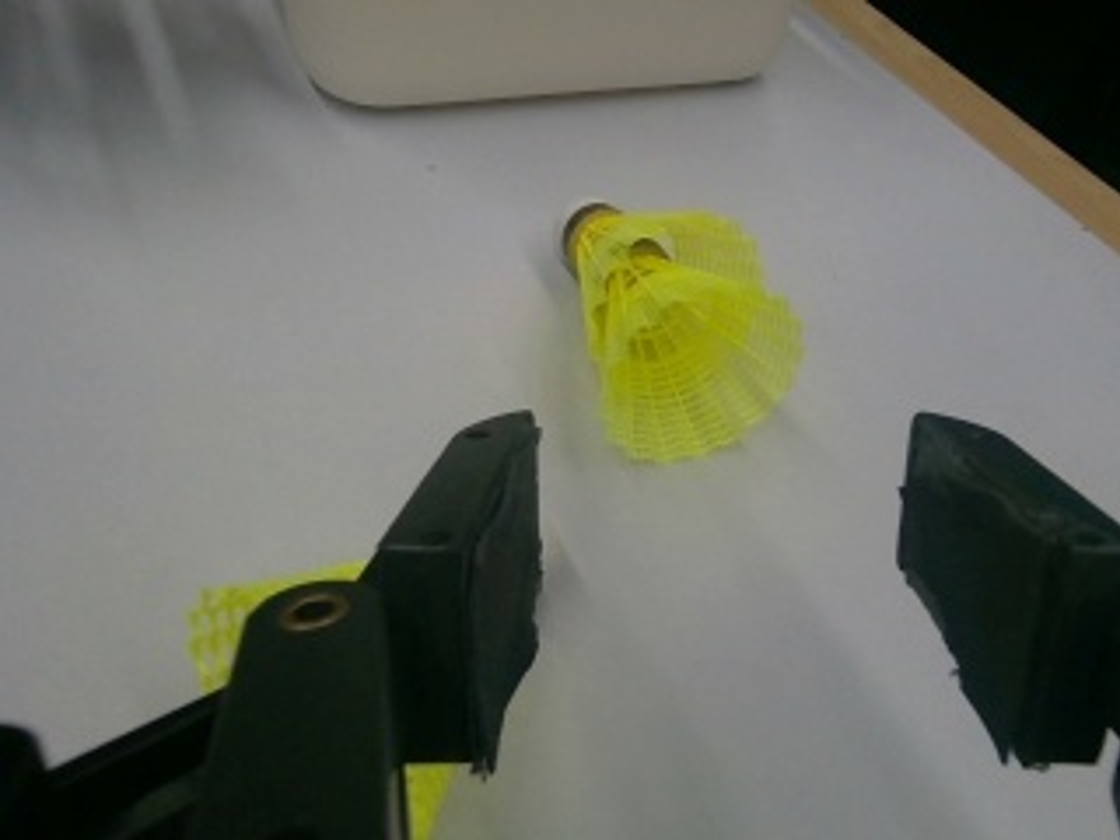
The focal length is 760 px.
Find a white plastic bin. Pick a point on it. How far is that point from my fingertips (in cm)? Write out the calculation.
Where the fingertips would meet: at (716, 463), depth ≈ 11.2 cm
White plastic bin: at (530, 43), depth ≈ 32.9 cm
Forward = object depth - fingertip depth = 32.9 - 11.2 = 21.7 cm
Right of the fingertips ≈ -6.4 cm
Down from the fingertips ≈ -17.0 cm
Straight-line distance = sqrt(forward^2 + right^2 + down^2) = sqrt(21.7^2 + (-6.4)^2 + (-17.0)^2) = 28.3 cm
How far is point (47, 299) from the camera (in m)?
0.235
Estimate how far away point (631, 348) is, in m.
0.245
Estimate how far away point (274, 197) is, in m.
0.283
